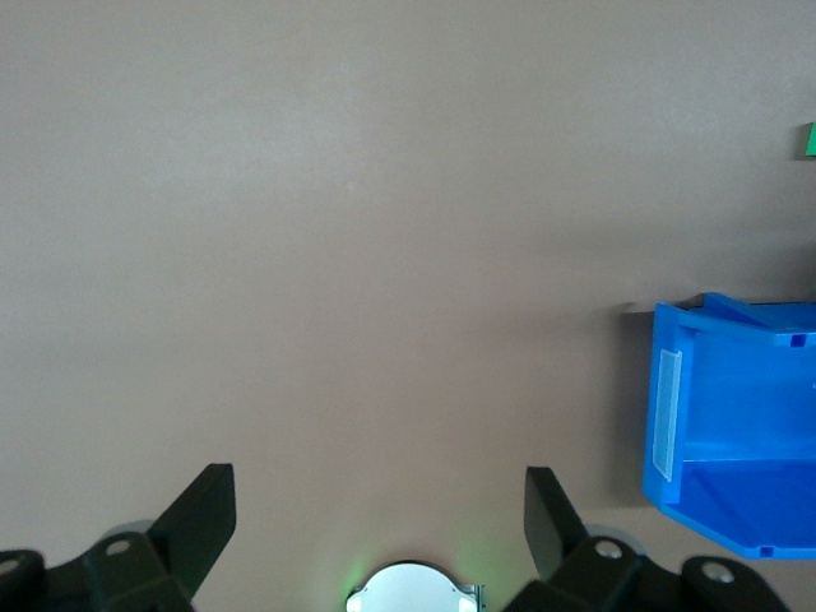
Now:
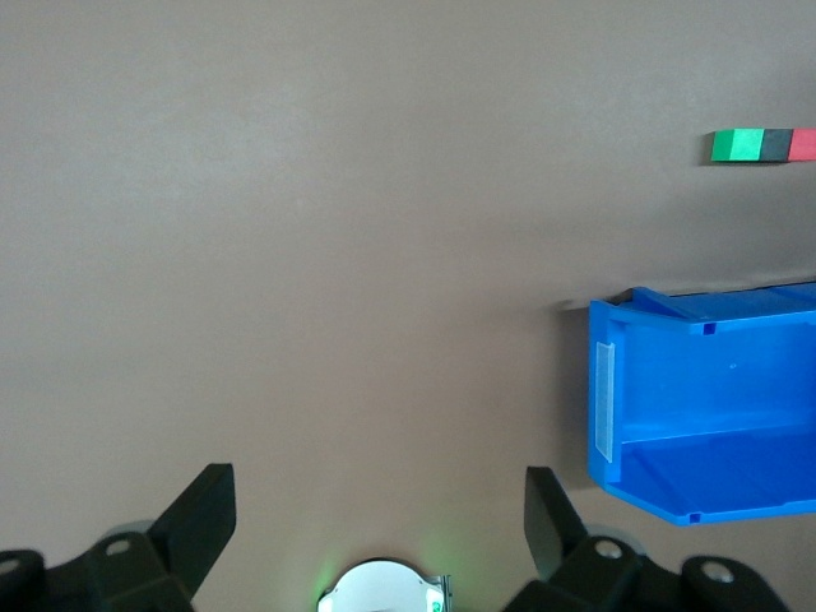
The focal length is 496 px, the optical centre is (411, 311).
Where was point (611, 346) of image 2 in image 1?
[678, 354]
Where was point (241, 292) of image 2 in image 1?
[287, 276]
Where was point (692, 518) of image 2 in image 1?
[764, 551]
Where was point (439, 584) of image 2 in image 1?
[472, 594]
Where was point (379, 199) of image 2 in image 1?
[433, 185]
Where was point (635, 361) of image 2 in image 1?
[702, 373]
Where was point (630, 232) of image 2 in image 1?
[706, 232]
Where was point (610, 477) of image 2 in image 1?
[667, 497]
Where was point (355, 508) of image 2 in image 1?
[389, 507]
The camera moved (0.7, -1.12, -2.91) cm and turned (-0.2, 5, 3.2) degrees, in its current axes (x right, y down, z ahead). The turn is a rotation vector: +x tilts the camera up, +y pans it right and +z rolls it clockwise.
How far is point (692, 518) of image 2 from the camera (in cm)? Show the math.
Match in image 1: (764, 551)
Lens distortion: small
With the camera's turn undone = (764, 551) rotated by (0.2, -5, -3.2) degrees = (714, 518)
Parallax in x = 714 − 692 = 22 px
Pixels from centre = 714 − 411 = 303 px
Depth = (focal length × move right − pixels from centre × move ahead) ÷ parallax = (496 × 0.7 − 303 × (-2.91)) ÷ 22 = (347.2 − (-881.73)) ÷ 22 = 1228.93 ÷ 22 = 55.9 cm
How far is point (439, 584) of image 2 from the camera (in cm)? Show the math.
Match in image 1: (472, 594)
Lens distortion: small
With the camera's turn undone = (472, 594) rotated by (0.2, -5, -3.2) degrees = (444, 587)
Parallax in x = 444 − 439 = 5 px, too small to triangulate
Depth by eye ≈ 74.3 cm
